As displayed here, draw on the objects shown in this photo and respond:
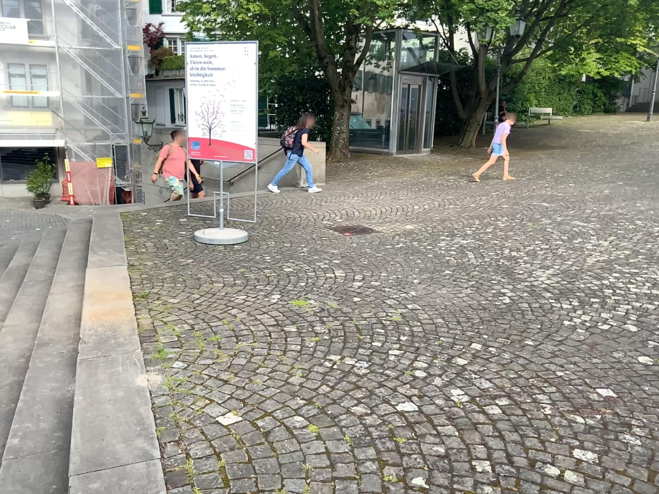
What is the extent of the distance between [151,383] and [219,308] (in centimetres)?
128

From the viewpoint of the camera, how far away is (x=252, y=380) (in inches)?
122

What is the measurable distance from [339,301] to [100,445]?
244 centimetres

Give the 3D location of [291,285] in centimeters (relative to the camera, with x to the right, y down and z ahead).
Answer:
(-30, 34, 489)

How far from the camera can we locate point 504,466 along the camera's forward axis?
238cm

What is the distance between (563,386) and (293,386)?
5.08ft

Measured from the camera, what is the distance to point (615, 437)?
2633 millimetres

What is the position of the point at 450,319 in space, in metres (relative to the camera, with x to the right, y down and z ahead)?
(0.97, 0.55, 4.22)

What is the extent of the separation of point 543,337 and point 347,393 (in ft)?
5.50

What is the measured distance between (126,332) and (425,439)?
85.2 inches

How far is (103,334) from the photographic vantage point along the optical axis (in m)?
3.63

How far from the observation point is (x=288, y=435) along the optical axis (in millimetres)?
2586

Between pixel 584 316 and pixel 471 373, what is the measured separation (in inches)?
58.5

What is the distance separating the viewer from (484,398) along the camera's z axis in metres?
2.98

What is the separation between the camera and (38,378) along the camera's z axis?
335 cm

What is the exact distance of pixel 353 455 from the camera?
2.43 metres

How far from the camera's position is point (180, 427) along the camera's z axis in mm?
2598

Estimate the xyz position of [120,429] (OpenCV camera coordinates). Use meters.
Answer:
(-0.94, 0.85, 2.55)
